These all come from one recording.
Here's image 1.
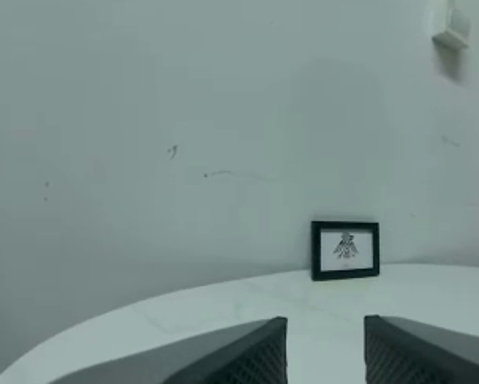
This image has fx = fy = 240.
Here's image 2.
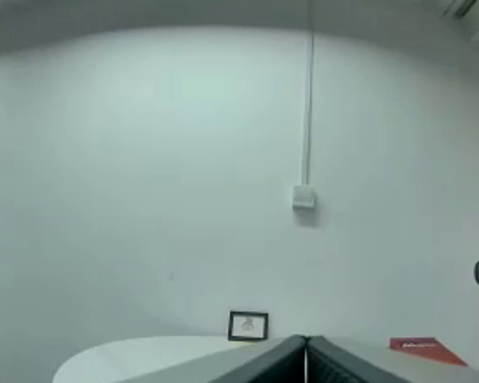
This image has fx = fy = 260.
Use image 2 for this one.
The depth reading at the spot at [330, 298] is 0.963 m.
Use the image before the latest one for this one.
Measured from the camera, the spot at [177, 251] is 0.439 m away.
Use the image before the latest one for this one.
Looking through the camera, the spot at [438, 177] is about 0.428 m away.
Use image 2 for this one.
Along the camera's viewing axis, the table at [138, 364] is 0.701 m out.
